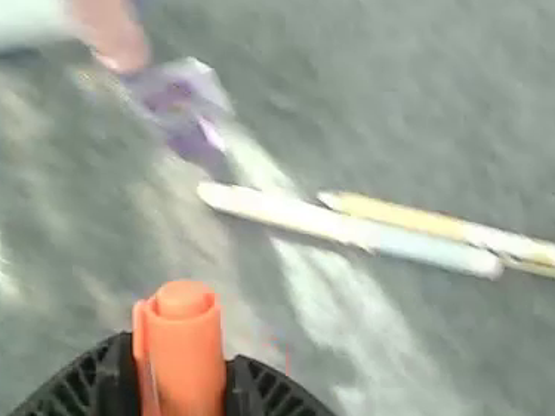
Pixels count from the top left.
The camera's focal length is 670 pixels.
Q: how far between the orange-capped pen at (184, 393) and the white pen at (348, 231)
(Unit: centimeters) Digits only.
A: 21.3
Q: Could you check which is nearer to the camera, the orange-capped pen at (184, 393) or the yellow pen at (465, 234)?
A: orange-capped pen
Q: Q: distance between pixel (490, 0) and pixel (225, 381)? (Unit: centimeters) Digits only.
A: 30.1
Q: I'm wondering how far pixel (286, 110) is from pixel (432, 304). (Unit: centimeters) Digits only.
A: 12.0
